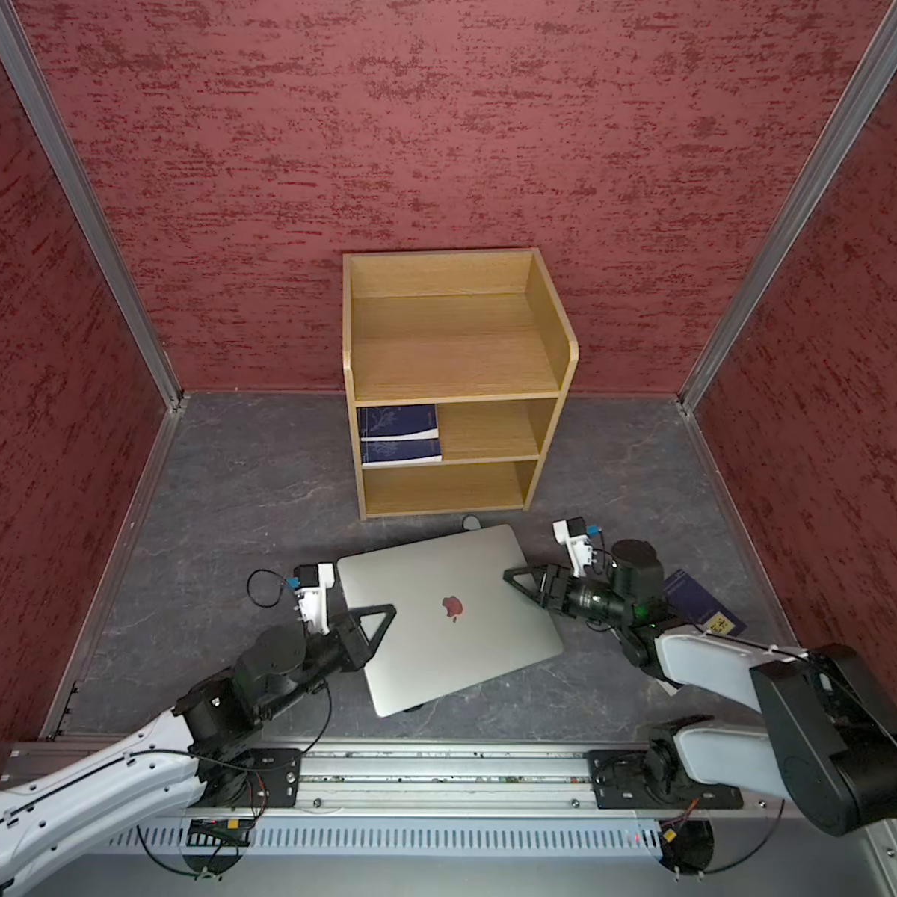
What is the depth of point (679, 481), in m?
1.09
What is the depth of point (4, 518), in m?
0.75
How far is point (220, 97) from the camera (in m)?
0.80
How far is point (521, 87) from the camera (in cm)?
78.5
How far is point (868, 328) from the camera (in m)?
0.79
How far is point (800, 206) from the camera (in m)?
0.90
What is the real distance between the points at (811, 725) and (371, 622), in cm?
47.3
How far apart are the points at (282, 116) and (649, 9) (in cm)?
52.6
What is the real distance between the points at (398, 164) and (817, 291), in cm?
71.8
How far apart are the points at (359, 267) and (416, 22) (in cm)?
33.1
